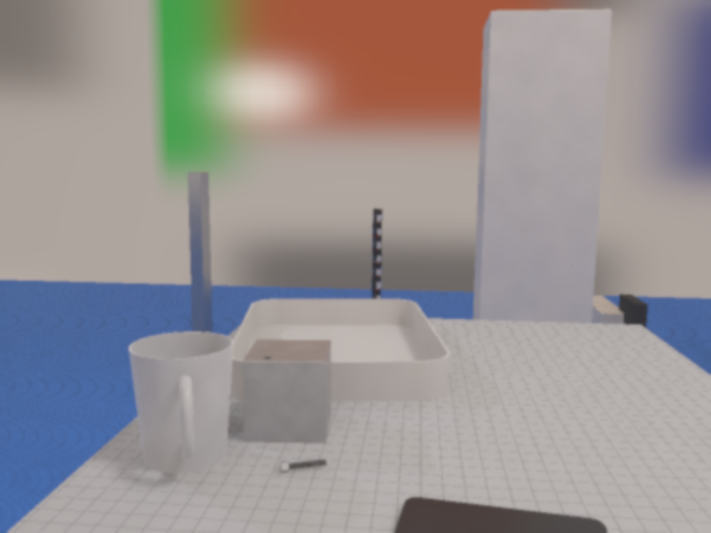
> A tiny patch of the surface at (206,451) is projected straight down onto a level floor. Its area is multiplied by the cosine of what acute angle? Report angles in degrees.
85 deg
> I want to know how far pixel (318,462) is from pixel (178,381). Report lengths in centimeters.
14.0 cm
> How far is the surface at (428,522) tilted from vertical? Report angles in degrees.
90 deg
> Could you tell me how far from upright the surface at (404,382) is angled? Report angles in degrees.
0 deg
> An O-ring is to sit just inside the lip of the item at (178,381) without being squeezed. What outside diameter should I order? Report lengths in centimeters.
8.6 cm
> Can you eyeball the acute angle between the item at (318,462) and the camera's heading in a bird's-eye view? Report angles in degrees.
74 deg
